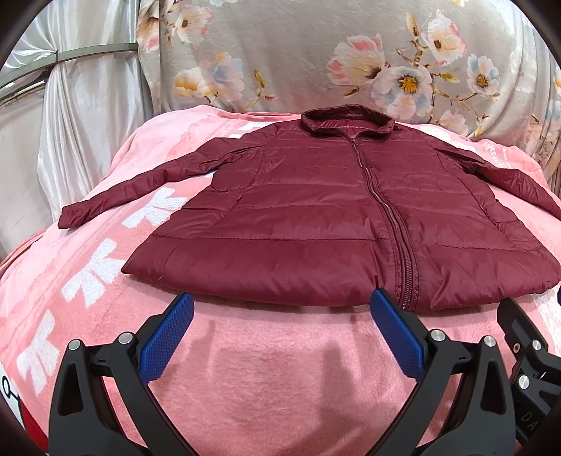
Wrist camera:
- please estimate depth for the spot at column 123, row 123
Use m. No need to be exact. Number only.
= 0.54
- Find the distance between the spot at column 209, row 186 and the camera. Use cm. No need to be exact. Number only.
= 34
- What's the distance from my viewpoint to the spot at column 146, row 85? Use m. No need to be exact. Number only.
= 0.56
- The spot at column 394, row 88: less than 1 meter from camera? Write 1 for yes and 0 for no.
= 1
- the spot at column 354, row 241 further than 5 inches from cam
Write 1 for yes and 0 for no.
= 1
